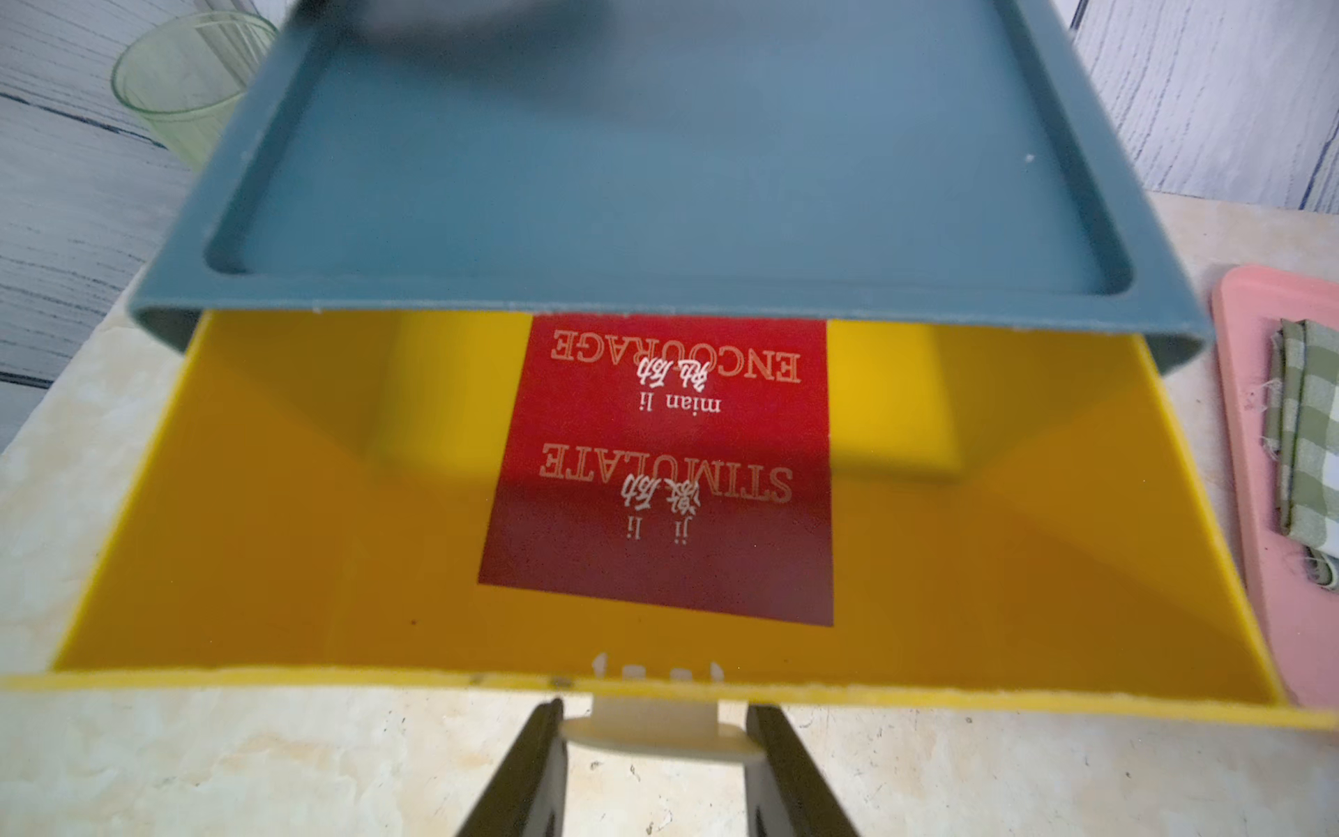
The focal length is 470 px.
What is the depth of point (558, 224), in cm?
9.3
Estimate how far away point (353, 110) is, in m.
0.105
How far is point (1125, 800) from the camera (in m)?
0.237
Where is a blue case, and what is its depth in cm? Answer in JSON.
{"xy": [732, 158], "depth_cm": 10.1}
